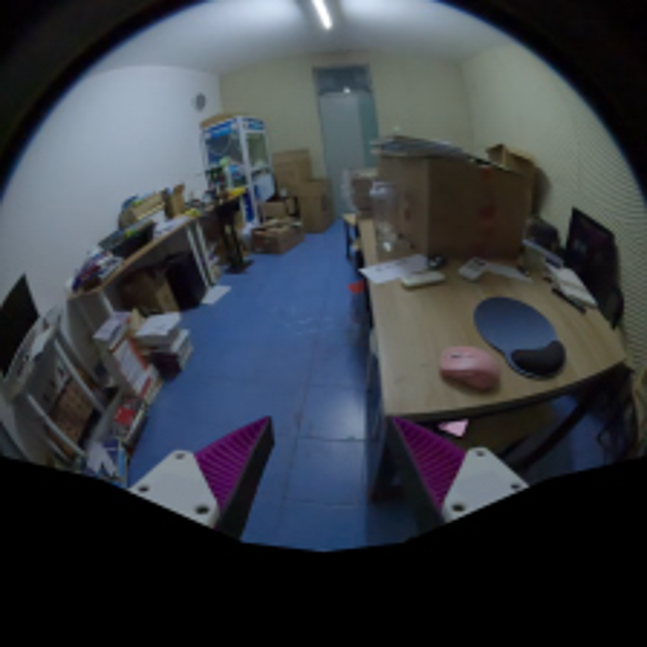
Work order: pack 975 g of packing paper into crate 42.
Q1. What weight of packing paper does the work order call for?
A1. The work order calls for 975 g of packing paper.

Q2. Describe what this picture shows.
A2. A fisheye view of a cluttered office room with desks, cardboard boxes, stacked papers and a gripper's two jaws in the foreground.

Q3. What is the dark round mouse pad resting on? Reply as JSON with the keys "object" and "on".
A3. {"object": "mouse pad", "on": "desk"}

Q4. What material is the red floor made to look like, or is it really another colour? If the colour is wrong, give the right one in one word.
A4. Blue

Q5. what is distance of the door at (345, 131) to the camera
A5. 2994 mm

